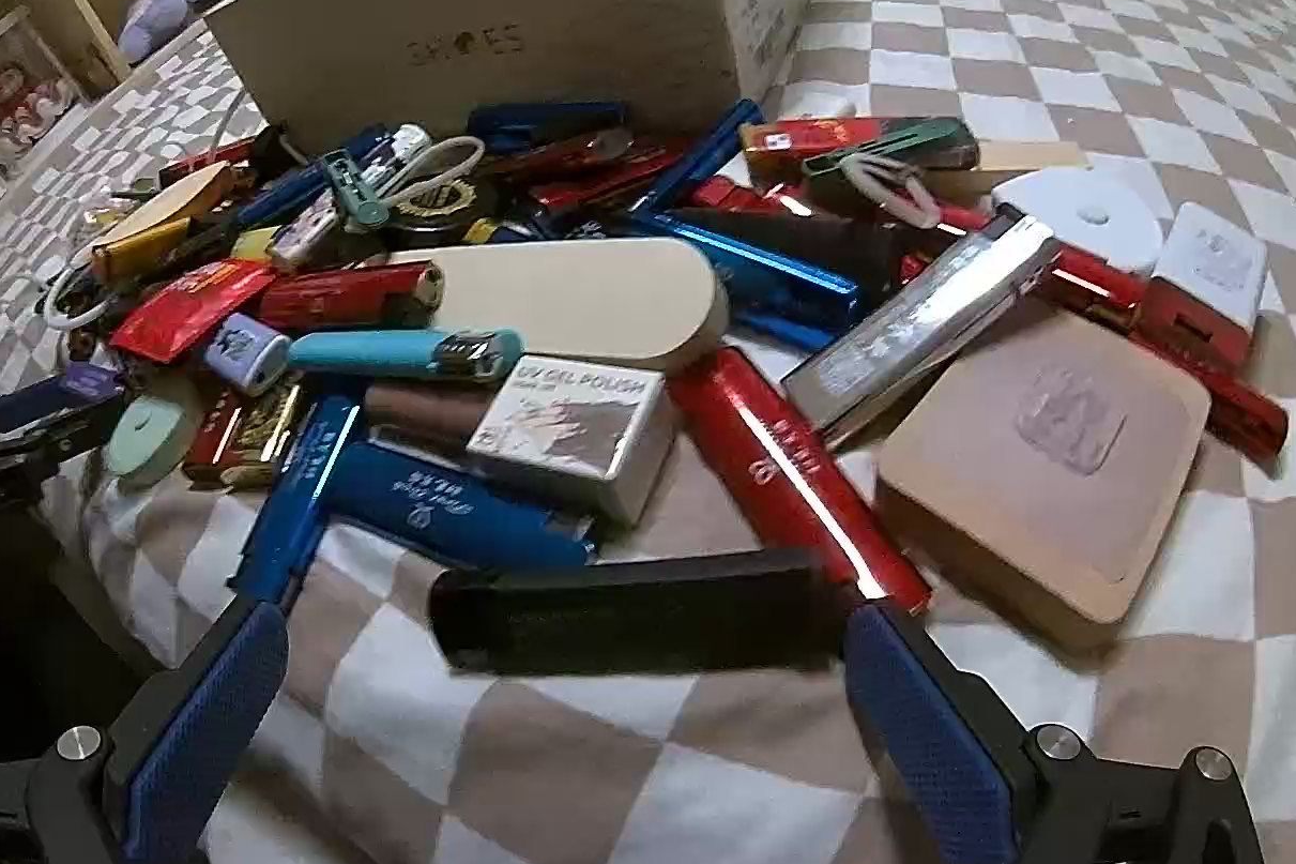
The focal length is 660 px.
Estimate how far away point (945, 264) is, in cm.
13.7
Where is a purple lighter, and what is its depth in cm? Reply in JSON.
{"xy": [72, 390], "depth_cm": 26.3}
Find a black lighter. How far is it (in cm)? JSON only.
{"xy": [628, 618], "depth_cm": 12.2}
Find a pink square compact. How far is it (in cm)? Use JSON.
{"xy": [1046, 479], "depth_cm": 10.5}
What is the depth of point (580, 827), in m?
0.111
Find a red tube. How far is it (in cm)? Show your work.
Position in the image: (799, 479)
Edges: (751, 530), (836, 466)
Span in pixels = sqrt((836 - 751)**2 + (530 - 466)**2) = 106 px
True span ~ 2.3 cm
Distance = focal length * true span / span in pixels = 660 * 2.3 / 106 = 14.3 cm
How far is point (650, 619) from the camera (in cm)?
12.1
